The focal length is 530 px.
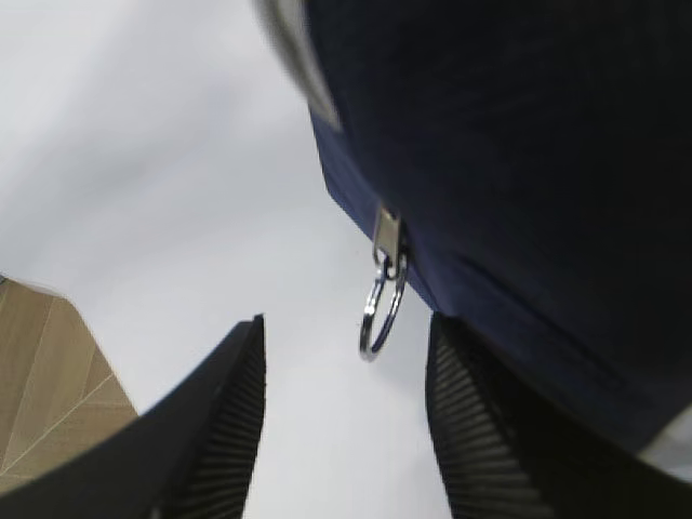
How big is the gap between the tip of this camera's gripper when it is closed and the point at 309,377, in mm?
83

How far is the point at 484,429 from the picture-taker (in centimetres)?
8.0

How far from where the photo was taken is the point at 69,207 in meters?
0.278

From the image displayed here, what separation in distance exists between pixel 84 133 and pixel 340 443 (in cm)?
23.0

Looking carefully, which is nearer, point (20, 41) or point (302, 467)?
point (302, 467)

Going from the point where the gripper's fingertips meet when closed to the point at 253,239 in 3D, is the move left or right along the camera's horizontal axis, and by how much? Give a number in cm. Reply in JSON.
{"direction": "left", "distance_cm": 4.1}

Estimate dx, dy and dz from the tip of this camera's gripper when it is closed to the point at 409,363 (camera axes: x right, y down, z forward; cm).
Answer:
(2.3, 2.0, 7.0)

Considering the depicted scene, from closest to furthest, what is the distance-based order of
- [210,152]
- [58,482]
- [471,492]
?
[58,482], [471,492], [210,152]

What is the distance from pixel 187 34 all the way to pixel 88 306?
6.80 inches

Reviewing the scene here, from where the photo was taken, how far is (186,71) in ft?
1.001

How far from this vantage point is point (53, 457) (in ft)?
3.597

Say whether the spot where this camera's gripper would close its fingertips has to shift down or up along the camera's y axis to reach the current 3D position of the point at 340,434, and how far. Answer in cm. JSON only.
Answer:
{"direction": "down", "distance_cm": 4.3}

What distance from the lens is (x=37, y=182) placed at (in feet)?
0.964

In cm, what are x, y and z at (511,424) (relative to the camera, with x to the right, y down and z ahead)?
(2.3, 2.6, 7.6)

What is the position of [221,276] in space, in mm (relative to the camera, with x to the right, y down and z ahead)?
(-55, 16, 231)

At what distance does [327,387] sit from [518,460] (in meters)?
0.134

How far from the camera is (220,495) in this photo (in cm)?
8.3

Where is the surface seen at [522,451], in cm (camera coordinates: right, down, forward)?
(2.3, 2.8, 6.9)

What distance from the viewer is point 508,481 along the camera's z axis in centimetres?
6.8

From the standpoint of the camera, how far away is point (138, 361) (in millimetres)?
222

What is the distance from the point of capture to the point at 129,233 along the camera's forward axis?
0.846 feet

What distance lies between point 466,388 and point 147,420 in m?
0.051

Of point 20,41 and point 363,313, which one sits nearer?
point 363,313

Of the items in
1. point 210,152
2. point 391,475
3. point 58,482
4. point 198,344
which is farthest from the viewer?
point 210,152

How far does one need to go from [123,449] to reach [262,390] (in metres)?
0.046

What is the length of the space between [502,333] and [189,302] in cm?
15.6

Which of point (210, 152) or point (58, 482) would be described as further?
point (210, 152)
